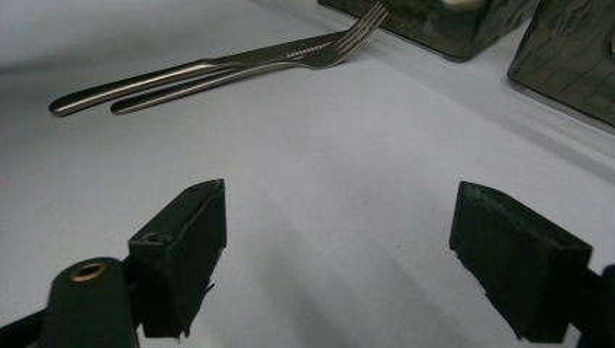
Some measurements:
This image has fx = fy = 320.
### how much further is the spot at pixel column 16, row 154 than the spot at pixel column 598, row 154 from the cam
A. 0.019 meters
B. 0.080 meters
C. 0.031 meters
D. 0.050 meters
D

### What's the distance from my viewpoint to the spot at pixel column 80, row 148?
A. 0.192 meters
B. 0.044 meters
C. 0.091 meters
A

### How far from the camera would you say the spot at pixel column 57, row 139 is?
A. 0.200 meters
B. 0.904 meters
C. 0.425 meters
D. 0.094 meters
A

